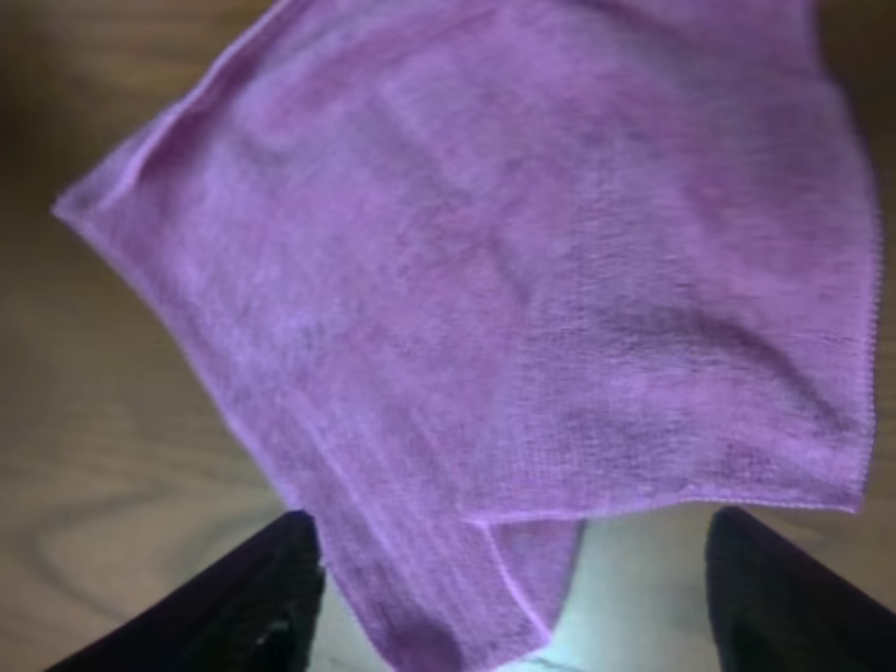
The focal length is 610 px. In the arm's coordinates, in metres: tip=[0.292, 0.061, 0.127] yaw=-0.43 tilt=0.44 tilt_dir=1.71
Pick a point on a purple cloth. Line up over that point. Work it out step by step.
Purple cloth: at (484, 224)
Where the gripper would land: (588, 417)
Offset right in the picture ≈ -0.043 m
Offset up in the picture ≈ 0.068 m
Picture right, in the arm's axes = (cos(yaw), sin(yaw)) = (cos(-0.43), sin(-0.43)) = (0.909, -0.417)
Picture up, in the arm's axes = (-sin(yaw), cos(yaw)) = (0.417, 0.909)
Move = offset right * picture right + offset up * picture up = -0.043 * (0.909, -0.417) + 0.068 * (0.417, 0.909) = (-0.011, 0.080) m
Goal = tip + move = (0.292, 0.061) + (-0.011, 0.080) = (0.281, 0.141) m
Length of the move = sqrt((-0.011)^2 + 0.080^2) = 0.081 m
Lined up to begin with (within 0.02 m)? 0.081 >= 0.02, so no
